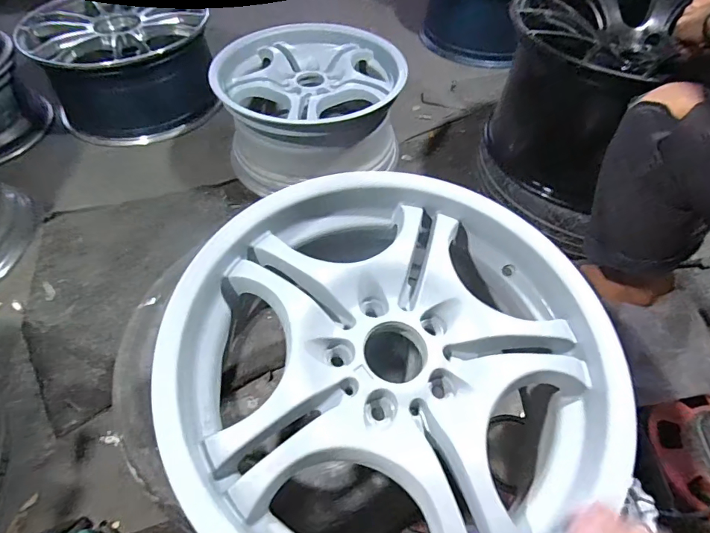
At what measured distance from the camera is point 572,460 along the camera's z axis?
43.1 centimetres

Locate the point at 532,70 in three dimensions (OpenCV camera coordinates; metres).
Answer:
(0.351, -0.386, 0.854)

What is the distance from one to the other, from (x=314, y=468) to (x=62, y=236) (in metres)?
0.857

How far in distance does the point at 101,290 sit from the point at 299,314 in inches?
26.22

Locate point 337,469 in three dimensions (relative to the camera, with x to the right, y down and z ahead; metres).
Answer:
(-0.023, 0.263, 0.560)

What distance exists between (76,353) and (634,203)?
3.283 feet

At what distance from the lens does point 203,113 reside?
4.364 feet

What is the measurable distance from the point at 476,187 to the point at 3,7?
1.522 metres

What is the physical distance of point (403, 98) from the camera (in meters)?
1.307

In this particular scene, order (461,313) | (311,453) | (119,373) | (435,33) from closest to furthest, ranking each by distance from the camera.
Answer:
(311,453) → (461,313) → (119,373) → (435,33)

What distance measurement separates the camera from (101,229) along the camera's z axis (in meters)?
1.046

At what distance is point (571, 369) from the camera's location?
0.470m

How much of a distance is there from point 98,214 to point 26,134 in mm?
388

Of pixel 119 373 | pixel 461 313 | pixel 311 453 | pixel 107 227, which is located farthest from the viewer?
pixel 107 227

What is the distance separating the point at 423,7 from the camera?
1.594 meters

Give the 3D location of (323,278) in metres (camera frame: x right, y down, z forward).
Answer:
(-0.036, 0.013, 0.493)

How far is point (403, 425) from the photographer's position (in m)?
0.420

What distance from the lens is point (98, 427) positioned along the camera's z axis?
2.495ft

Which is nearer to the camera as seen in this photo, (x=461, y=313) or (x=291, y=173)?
(x=461, y=313)

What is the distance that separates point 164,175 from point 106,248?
0.285 metres

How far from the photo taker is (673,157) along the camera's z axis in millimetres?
569

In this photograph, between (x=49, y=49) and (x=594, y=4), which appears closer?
(x=594, y=4)

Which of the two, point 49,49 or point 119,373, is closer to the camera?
point 119,373
